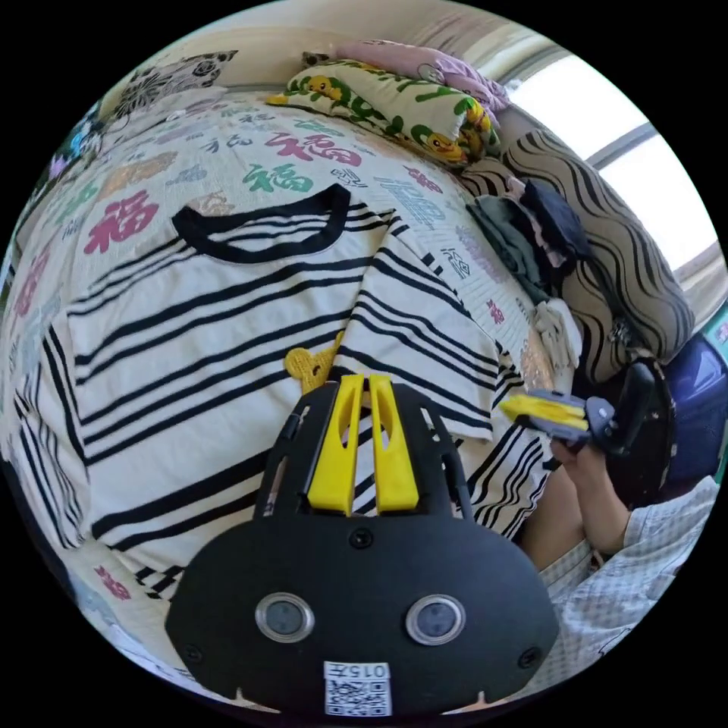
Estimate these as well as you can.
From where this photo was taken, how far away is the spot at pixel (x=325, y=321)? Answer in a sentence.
The spot at pixel (x=325, y=321) sits 25.9 centimeters from the camera.
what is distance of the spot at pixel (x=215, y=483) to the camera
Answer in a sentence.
Measured from the camera, the spot at pixel (x=215, y=483) is 16.1 centimeters away.
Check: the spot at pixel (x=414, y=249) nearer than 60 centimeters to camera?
yes
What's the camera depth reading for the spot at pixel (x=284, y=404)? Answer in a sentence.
Seen from the camera, the spot at pixel (x=284, y=404) lies at a depth of 21.9 centimeters.
